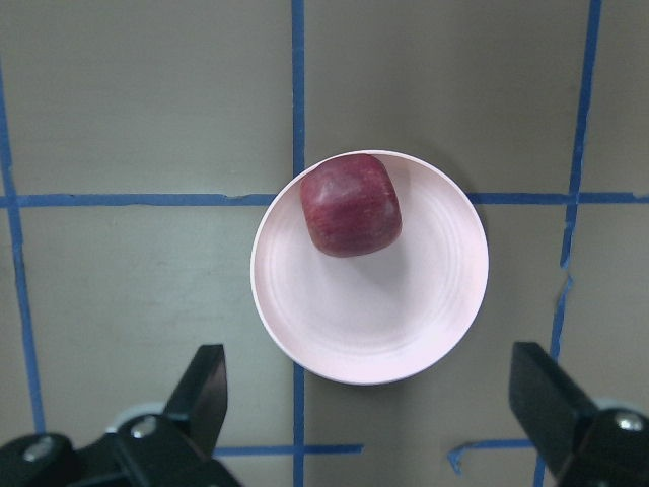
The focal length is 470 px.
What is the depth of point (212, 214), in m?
0.41
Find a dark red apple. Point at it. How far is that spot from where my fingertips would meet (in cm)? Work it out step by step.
Where the fingertips would meet: pixel (366, 357), depth: about 15.9 cm
Dark red apple: pixel (348, 197), depth: about 32.7 cm
Ahead = object depth - fingertip depth = 32.7 - 15.9 = 16.8 cm
Right of the fingertips: about -0.1 cm
Down from the fingertips: about -6.9 cm
Distance = sqrt(ahead^2 + right^2 + down^2) = sqrt(16.8^2 + (-0.1)^2 + (-6.9)^2) = 18.2 cm
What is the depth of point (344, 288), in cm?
42.0
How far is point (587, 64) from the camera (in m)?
0.39
